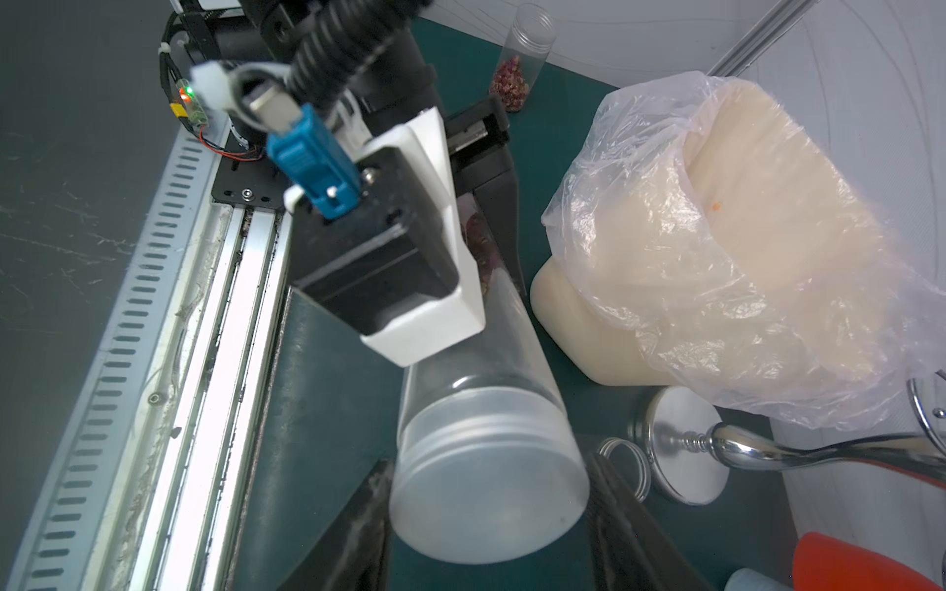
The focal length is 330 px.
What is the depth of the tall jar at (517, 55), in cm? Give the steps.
Real span: about 6.2 cm
Edge pixels: (502, 50), (542, 65)
Span in pixels = sqrt((542 - 502)^2 + (65 - 50)^2) = 43 px
Distance = focal length * real span / span in pixels = 330 * 6.2 / 43 = 47.6 cm
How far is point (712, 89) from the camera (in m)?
0.27
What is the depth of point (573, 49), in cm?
63.3
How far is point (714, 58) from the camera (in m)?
0.66
